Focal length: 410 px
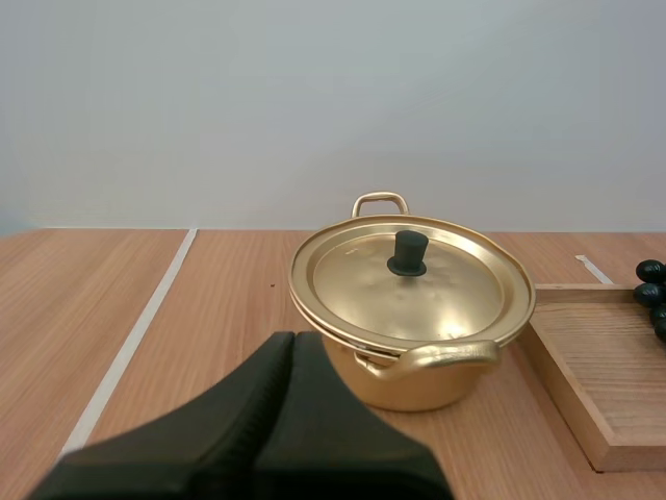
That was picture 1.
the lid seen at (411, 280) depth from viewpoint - 266 millimeters
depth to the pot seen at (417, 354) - 195 millimeters
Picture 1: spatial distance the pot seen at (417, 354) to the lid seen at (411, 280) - 78 millimeters
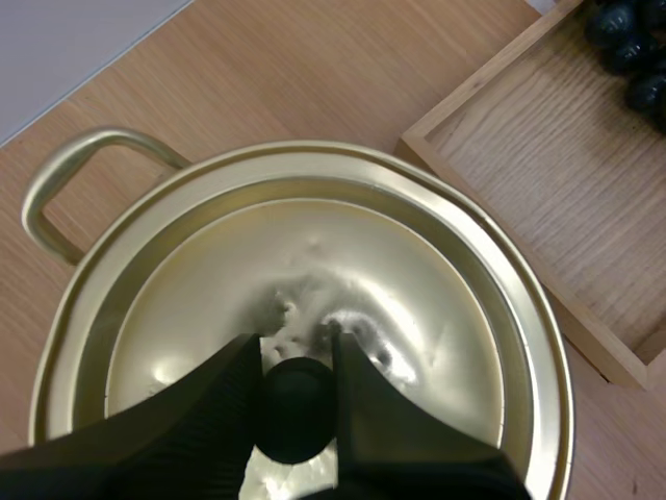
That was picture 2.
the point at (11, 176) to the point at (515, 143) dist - 268 millimeters
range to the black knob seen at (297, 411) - 110 millimeters
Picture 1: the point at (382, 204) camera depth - 479 millimeters
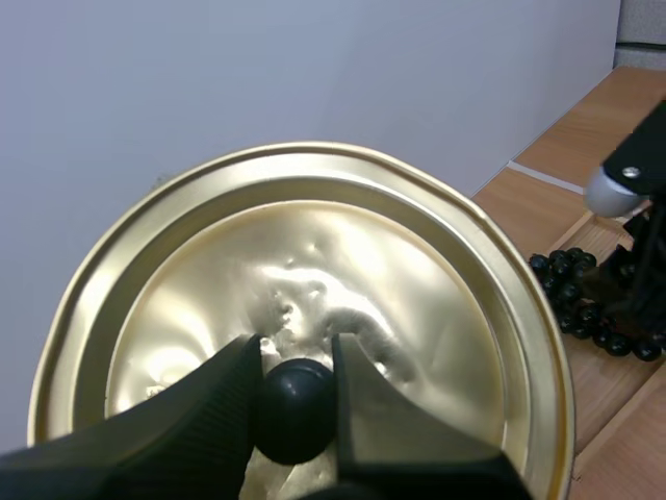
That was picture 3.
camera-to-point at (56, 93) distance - 260 millimeters
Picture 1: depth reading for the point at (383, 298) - 252 millimeters
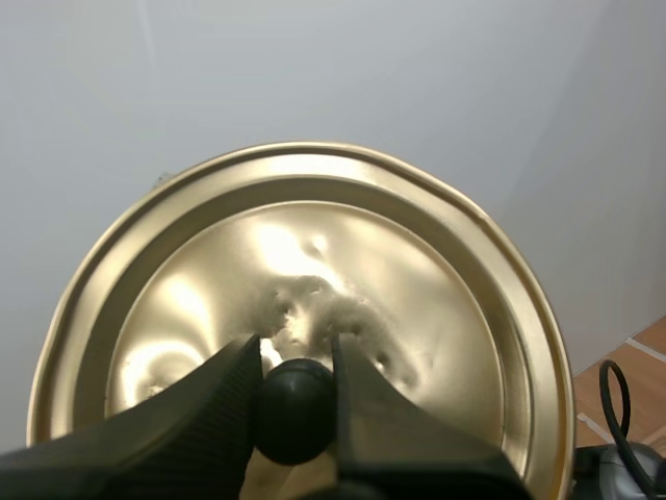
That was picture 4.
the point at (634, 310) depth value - 662 millimeters
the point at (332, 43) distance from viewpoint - 407 millimeters
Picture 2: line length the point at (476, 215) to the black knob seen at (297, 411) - 85 millimeters
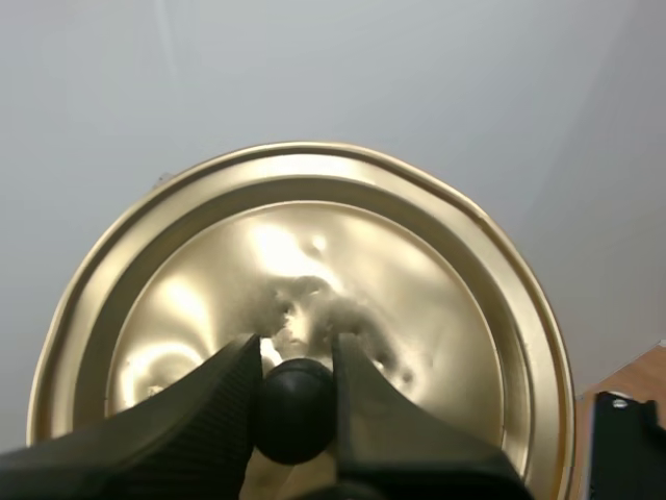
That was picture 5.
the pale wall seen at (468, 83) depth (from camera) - 449 millimeters
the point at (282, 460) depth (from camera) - 108 millimeters
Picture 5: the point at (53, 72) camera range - 337 millimeters
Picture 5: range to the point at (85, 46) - 337 millimeters
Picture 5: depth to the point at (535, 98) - 477 millimeters
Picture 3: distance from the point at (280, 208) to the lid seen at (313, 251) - 19 millimeters
